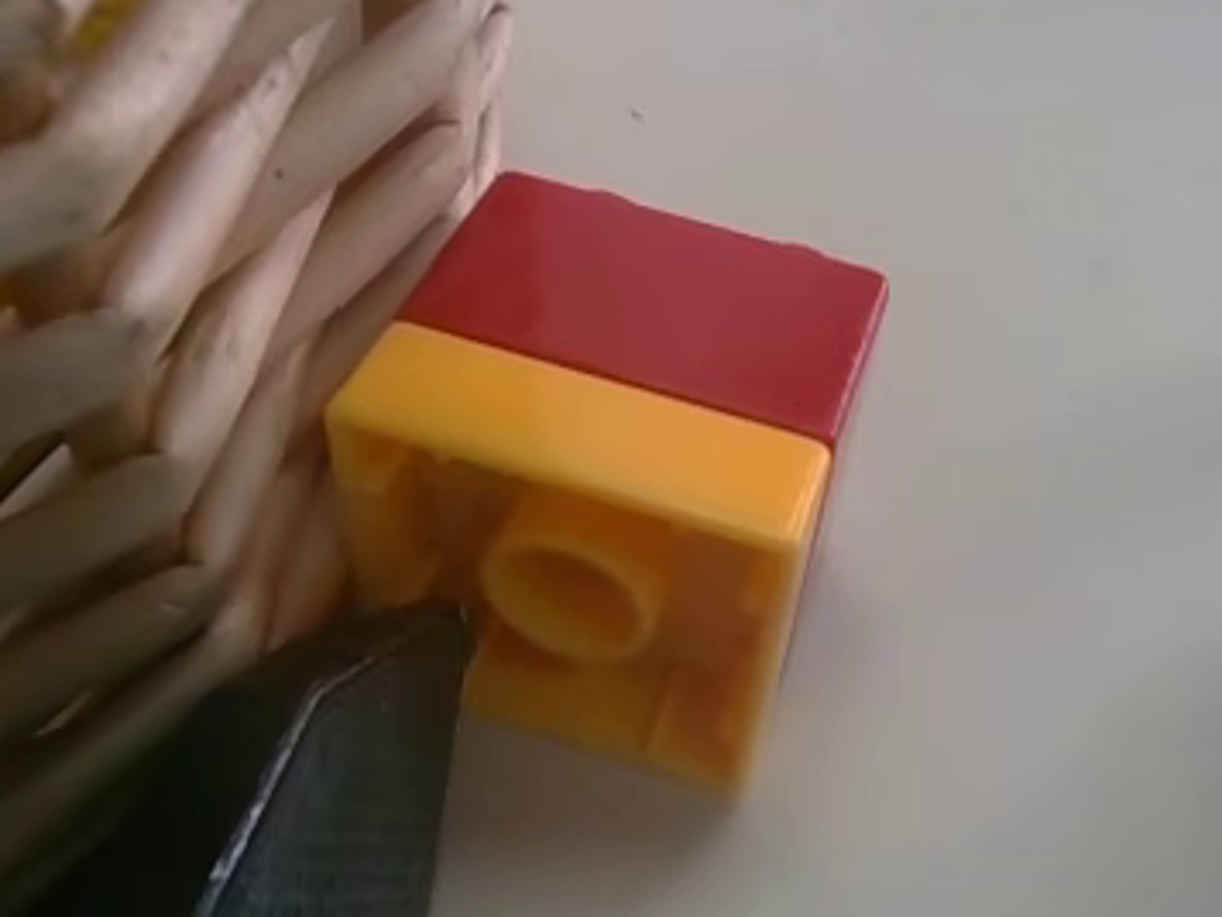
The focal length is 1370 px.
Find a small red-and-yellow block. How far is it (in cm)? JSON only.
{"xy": [623, 530], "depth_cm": 9.0}
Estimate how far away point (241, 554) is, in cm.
8.7
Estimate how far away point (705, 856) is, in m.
0.104
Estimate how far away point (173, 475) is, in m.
0.072
